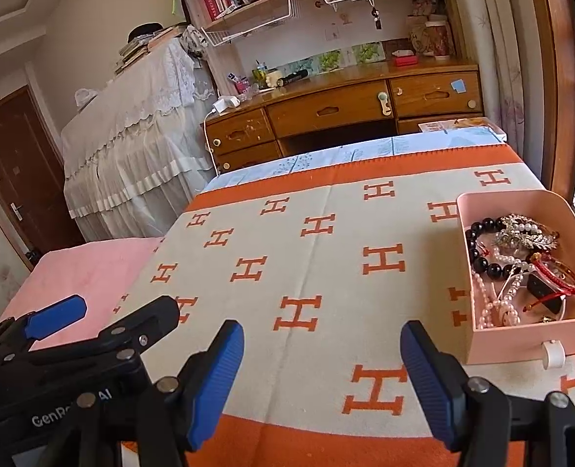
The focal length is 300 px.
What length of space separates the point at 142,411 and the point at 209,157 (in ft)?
4.897

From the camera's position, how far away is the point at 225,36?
1.336 m

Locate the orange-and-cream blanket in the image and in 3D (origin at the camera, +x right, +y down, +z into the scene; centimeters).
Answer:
(321,281), at (3.7, 5.3, 32.3)

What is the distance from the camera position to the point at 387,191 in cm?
41.8

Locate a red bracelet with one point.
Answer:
[560, 277]

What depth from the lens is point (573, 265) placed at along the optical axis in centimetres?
19.0

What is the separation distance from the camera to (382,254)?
0.320 metres

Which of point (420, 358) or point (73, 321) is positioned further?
point (73, 321)

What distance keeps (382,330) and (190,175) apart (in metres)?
1.331

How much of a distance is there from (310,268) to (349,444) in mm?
206

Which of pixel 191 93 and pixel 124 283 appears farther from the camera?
pixel 191 93

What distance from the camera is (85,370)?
0.086 meters

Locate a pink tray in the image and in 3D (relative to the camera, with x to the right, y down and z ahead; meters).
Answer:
(542, 345), at (0.177, 0.078, 0.141)

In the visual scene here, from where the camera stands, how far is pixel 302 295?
1.039ft

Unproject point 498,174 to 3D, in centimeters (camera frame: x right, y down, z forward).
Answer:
(30.5, -9.1, 35.2)

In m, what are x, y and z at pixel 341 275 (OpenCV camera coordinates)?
(0.058, 0.045, 0.319)

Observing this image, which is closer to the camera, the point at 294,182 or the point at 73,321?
the point at 73,321

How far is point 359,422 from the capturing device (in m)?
0.186

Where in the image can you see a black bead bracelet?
[481,252]

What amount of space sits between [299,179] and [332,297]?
303mm

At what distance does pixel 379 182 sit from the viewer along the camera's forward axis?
44.5 cm
